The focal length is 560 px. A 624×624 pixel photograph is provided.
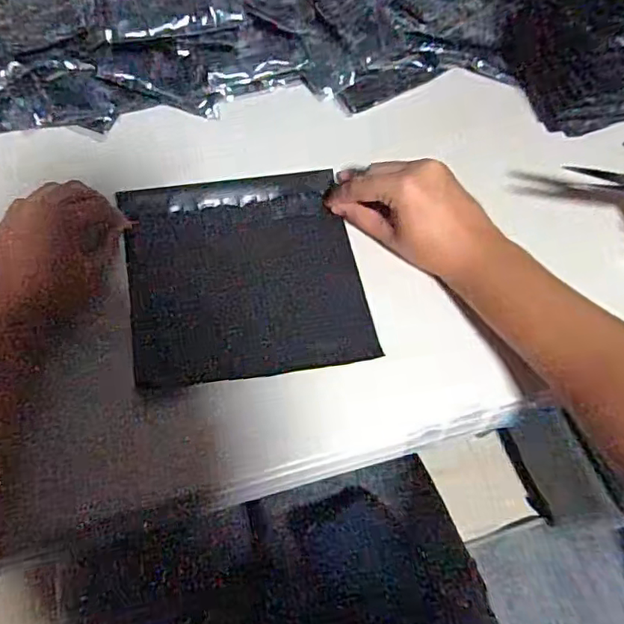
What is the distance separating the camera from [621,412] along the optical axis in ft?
1.304

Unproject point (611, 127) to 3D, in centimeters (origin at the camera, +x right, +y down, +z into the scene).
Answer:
(30.4, -19.1, 61.3)

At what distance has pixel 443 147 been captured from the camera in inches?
25.02

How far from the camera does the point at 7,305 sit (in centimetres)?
39.1

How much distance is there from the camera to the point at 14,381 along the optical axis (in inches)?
15.05

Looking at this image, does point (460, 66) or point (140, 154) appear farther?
point (460, 66)

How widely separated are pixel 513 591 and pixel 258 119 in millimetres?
955

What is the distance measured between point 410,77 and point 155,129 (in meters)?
0.285

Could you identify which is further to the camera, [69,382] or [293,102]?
[293,102]

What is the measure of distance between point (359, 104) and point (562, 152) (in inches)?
8.49

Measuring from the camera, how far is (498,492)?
1.156 metres

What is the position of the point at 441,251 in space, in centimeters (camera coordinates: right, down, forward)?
(10.3, -5.0, 47.5)

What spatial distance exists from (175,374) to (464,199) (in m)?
0.281

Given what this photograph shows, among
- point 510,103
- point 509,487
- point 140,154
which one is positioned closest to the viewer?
point 140,154

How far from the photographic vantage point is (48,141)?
20.85 inches

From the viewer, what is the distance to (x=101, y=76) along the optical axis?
1.706 ft

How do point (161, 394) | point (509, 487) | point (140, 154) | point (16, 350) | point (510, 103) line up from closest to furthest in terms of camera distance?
point (16, 350) → point (161, 394) → point (140, 154) → point (510, 103) → point (509, 487)

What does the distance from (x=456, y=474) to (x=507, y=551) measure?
151 millimetres

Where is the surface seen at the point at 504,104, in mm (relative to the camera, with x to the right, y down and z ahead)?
(204, -224, 624)

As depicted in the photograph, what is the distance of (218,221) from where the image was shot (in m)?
0.514

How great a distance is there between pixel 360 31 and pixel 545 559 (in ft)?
3.195

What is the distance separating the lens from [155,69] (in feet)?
1.758

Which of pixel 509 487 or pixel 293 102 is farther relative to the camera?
pixel 509 487
